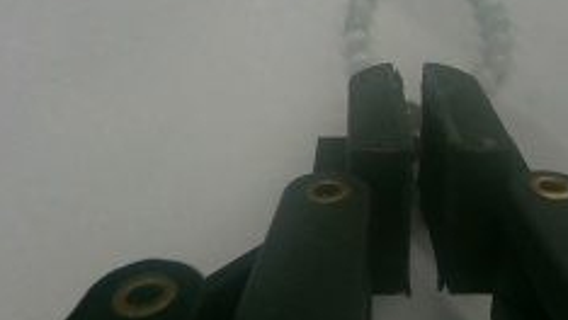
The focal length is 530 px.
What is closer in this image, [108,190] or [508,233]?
[508,233]

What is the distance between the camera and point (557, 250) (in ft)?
0.19

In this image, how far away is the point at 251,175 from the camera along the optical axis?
0.388ft

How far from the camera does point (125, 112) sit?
132 millimetres

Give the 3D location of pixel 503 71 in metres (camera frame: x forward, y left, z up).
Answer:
(0.116, -0.051, 0.021)

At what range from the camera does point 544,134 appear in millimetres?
108

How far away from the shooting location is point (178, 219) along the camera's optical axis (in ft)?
0.39

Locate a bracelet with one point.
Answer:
(481, 6)

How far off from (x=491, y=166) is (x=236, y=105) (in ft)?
0.23

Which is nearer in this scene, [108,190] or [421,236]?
[421,236]

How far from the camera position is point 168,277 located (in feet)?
0.21

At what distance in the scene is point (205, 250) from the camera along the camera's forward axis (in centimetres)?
11.3

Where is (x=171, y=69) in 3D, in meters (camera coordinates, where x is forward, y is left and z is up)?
(0.135, 0.027, 0.023)

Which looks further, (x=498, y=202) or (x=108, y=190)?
(x=108, y=190)

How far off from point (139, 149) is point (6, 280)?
1.42 inches

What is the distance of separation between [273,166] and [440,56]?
4.7cm

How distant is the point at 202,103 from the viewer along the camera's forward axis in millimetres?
129

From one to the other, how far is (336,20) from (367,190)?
0.07 m
